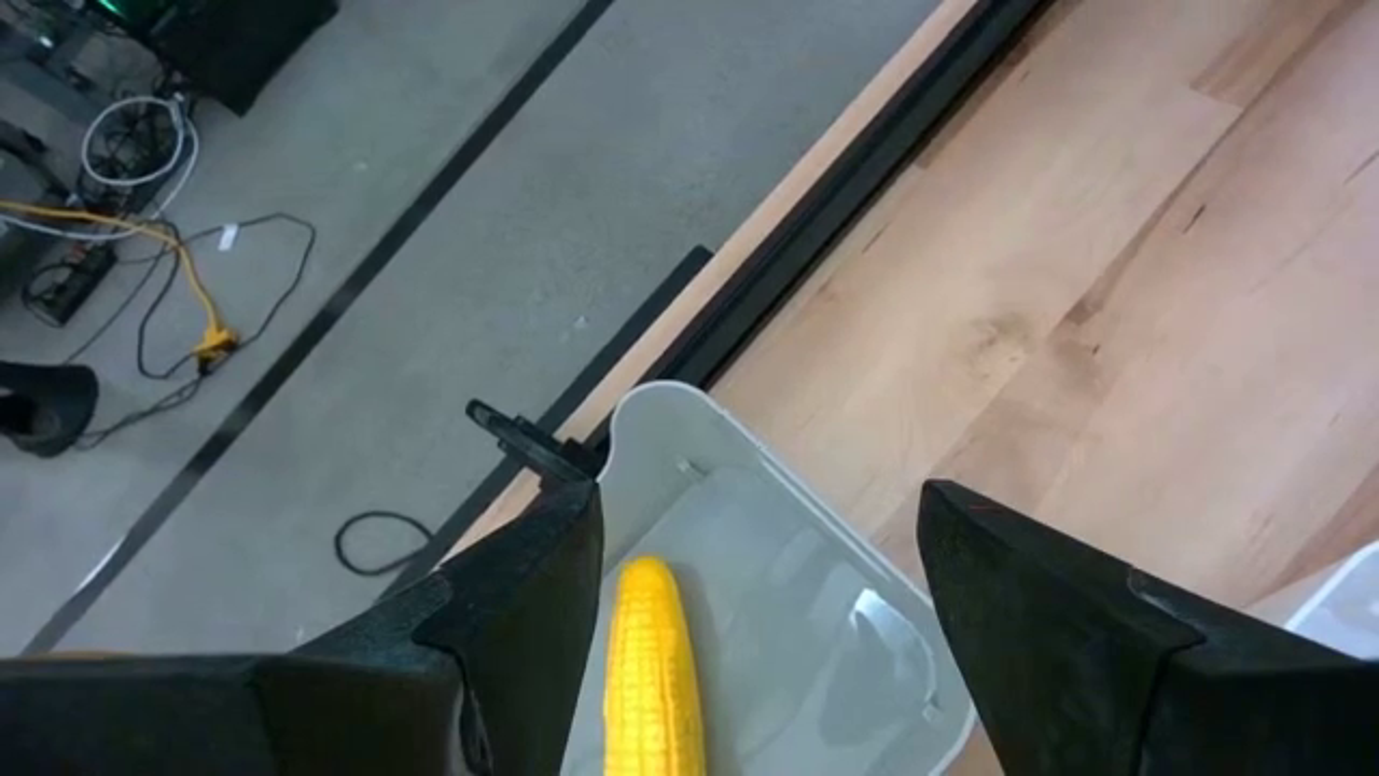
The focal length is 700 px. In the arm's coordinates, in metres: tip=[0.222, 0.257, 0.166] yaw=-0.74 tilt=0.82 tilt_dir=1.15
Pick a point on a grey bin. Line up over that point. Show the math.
Grey bin: at (778, 593)
Going straight down, the gripper lands at: (875, 625)
Error right in the picture ≈ -0.035 m
Error up in the picture ≈ 0.014 m
Picture right, in the arm's axes = (cos(yaw), sin(yaw)) = (cos(-0.74), sin(-0.74)) = (0.738, -0.674)
Picture up, in the arm's axes = (-sin(yaw), cos(yaw)) = (0.674, 0.738)
Move = error right × picture right + error up × picture up = -0.035 × (0.738, -0.674) + 0.014 × (0.674, 0.738) = (-0.016, 0.034) m
Target = tip + move = (0.222, 0.257) + (-0.016, 0.034) = (0.206, 0.291) m
Length of the move = √((-0.016)² + 0.034²) = 0.038 m
Lined up before moving (within 0.02 m)? 0.038 ≥ 0.02, so no
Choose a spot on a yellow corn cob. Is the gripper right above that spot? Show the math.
Yellow corn cob: at (649, 669)
Going straight down, the gripper lands at: (875, 625)
Error right in the picture ≈ -0.077 m
Error up in the picture ≈ -0.015 m
Picture right, in the arm's axes = (cos(yaw), sin(yaw)) = (cos(-0.74), sin(-0.74)) = (0.738, -0.674)
Picture up, in the arm's axes = (-sin(yaw), cos(yaw)) = (0.674, 0.738)
Move = error right × picture right + error up × picture up = -0.077 × (0.738, -0.674) + (-0.015) × (0.674, 0.738) = (-0.067, 0.041) m
Target = tip + move = (0.222, 0.257) + (-0.067, 0.041) = (0.155, 0.298) m
Length of the move = √((-0.067)² + 0.041²) = 0.079 m
Lined up (within 0.02 m)? 0.079 ≥ 0.02, so no
